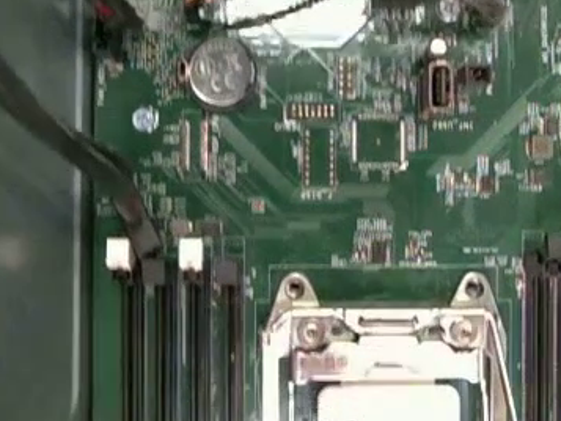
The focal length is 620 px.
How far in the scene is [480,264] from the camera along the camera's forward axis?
0.192m

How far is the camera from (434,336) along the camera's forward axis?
0.612 ft

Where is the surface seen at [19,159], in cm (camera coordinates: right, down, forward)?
(-6.3, -1.2, 15.2)

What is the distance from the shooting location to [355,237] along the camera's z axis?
0.193 meters

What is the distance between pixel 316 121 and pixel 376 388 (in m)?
0.083

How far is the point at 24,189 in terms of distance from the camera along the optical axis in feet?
0.507

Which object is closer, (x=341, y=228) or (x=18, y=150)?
(x=18, y=150)

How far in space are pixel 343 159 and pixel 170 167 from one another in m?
0.054

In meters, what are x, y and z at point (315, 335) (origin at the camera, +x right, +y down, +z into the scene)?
(0.011, 0.037, 0.187)

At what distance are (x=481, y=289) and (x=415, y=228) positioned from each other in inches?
1.10

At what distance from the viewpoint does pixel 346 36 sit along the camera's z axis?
0.192 m

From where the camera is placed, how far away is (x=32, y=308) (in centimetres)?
16.0

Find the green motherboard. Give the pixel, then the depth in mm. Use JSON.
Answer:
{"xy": [434, 167], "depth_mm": 192}

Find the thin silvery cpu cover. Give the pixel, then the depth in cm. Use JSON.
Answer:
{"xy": [387, 341], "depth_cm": 18.6}

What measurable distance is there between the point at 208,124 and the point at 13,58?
6.2 centimetres

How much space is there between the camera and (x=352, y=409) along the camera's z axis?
0.607 feet

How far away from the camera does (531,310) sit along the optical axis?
0.620 feet
